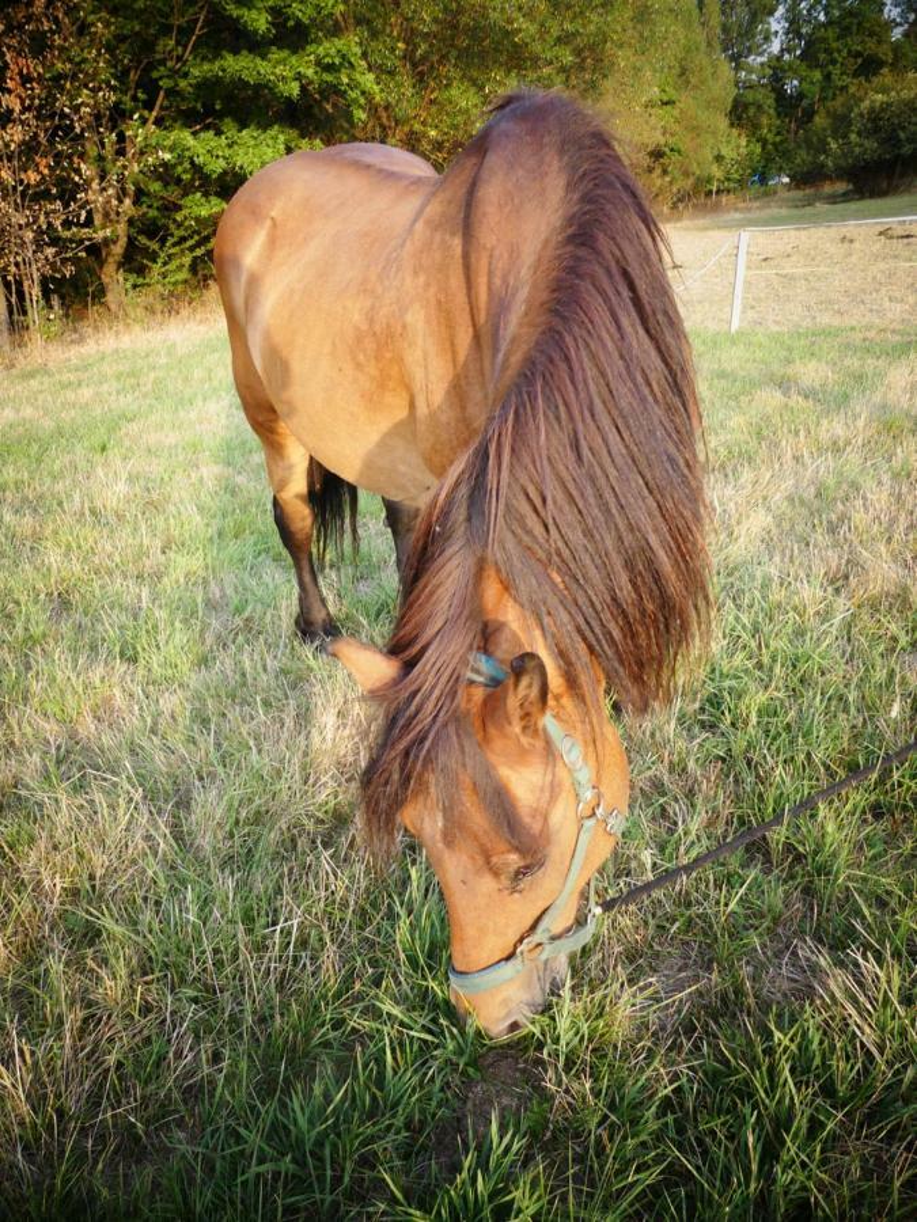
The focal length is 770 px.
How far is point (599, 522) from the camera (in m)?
1.089
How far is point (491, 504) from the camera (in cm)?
104.0
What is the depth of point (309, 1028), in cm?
120.8
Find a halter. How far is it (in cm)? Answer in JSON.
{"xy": [587, 824], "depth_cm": 107.3}
